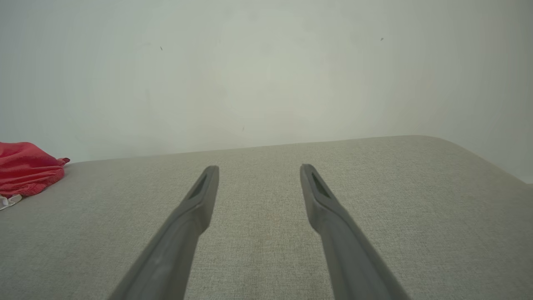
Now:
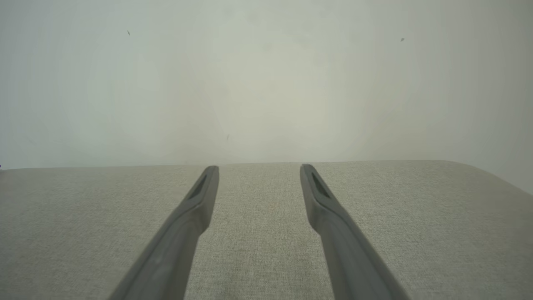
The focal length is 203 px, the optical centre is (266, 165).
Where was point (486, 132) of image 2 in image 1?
[453, 100]
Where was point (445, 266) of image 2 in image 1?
[392, 187]
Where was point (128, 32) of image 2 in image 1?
[156, 56]
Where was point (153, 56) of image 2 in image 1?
[177, 73]
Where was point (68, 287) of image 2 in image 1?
hidden
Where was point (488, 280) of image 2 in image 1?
[418, 191]
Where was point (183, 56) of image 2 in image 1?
[201, 70]
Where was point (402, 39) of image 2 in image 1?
[372, 35]
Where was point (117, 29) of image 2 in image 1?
[146, 55]
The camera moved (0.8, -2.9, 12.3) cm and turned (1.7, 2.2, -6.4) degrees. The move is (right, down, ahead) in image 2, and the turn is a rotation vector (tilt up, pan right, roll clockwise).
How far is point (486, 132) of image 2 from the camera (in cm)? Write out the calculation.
In image 1: (453, 100)
Lens distortion: too large to triangulate
Depth by eye ~ 44.1 cm
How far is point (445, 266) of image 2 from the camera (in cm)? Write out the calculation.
In image 1: (392, 187)
Lens distortion: too large to triangulate
Depth by eye ~ 16.9 cm
